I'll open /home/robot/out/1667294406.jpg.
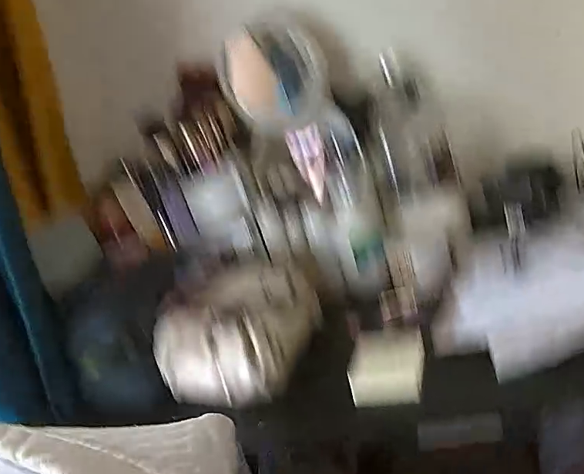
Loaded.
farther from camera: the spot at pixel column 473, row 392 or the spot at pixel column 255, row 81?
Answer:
The spot at pixel column 255, row 81.
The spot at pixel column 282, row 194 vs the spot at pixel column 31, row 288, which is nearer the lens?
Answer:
The spot at pixel column 31, row 288.
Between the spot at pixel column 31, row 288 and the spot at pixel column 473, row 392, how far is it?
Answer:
Approx. 0.531 m.
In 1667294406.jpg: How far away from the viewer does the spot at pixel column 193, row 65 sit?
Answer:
Approx. 0.839 m.
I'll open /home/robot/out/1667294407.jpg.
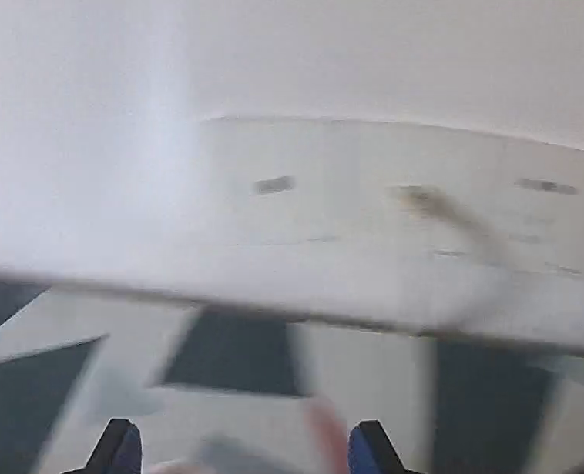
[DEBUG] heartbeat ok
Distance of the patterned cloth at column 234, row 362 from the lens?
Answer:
Approx. 0.309 m.
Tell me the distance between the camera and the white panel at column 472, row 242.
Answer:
Approx. 0.249 m.
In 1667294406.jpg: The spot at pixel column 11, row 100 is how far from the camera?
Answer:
Approx. 0.616 m.
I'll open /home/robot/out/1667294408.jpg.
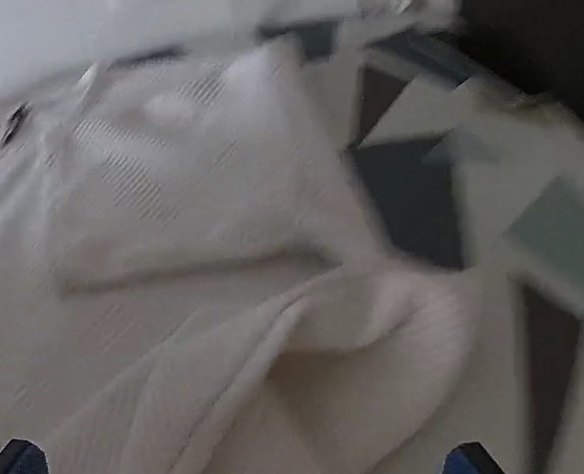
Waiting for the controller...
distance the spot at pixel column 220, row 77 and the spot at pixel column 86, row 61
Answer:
Approx. 0.224 m.
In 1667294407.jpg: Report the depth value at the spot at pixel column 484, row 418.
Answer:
Approx. 0.265 m.
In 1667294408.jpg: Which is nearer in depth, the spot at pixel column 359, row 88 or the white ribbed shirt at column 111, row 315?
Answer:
The white ribbed shirt at column 111, row 315.
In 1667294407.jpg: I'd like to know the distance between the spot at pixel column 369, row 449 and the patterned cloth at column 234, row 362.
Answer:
Approx. 0.224 m.
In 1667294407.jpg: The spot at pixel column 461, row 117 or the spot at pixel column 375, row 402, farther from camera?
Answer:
The spot at pixel column 375, row 402.
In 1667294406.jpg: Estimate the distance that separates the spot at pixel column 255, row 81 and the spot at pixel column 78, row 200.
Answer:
Approx. 0.345 m.
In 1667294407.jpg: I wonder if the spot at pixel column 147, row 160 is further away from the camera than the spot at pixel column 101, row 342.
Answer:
No.
